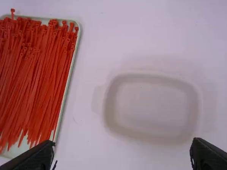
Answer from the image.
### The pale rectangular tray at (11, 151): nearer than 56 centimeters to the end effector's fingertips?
yes

